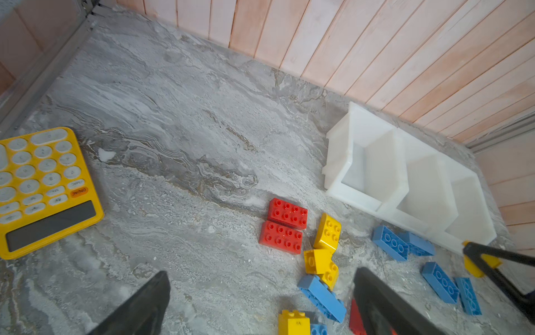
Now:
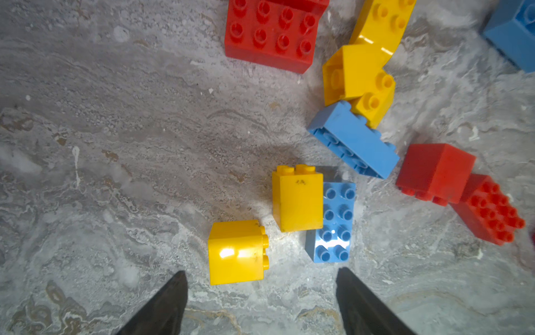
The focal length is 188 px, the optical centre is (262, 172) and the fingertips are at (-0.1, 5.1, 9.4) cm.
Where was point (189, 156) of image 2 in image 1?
[232, 300]
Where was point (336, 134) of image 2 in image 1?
[313, 293]
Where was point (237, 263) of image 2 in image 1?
out of view
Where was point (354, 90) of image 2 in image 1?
[320, 271]
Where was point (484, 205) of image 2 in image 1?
out of view
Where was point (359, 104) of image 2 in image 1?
[323, 277]
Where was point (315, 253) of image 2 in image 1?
out of view
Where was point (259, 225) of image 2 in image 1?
out of view
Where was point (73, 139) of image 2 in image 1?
[170, 285]
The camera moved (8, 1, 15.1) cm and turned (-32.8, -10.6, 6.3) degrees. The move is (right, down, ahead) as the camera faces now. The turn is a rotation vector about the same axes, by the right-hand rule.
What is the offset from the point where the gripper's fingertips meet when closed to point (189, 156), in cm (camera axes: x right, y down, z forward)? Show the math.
In image 1: (232, 300)
Lens distortion: small
Without the rotation = (232, 300) rotated by (32.8, 10.6, -6.3) degrees = (276, 177)
Disparity in x = 276 - 189 = 87 px
Pixels from centre = 276 - 262 = 14 px
Depth = (focal length × move right - pixels from centre × move ahead) / disparity = (188 × 8 - 14 × 15.1) / 87 = (1504 - 211.4) / 87 = 1292.6 / 87 = 14.9 cm
Right of the camera = (x - centre x) × depth / focal length = (189 - 262) × 14.9 / 188 = -5.8 cm
Down from the camera = (y - centre y) × depth / focal length = (156 - 172) × 14.9 / 188 = -1.3 cm
Offset = (right, down, depth) - fingertips = (-5.8, -1.3, 14.9) - (-0.1, 5.1, 9.4) = (-5.7, -6.4, 5.5) cm
If I closed now, would that point be between the fingertips? no
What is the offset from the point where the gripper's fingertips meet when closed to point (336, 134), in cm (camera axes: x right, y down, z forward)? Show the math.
In image 1: (313, 293)
Lens distortion: small, but non-square pixels can throw off triangulation
Depth ≈ 13.3 cm
Right of the camera ≈ 5.3 cm
Down from the camera ≈ -2.5 cm
Offset = (right, down, depth) - fingertips = (5.3, -2.5, 13.3) - (-0.1, 5.1, 9.4) = (5.4, -7.6, 3.9) cm
If I closed now, would that point be between the fingertips? no
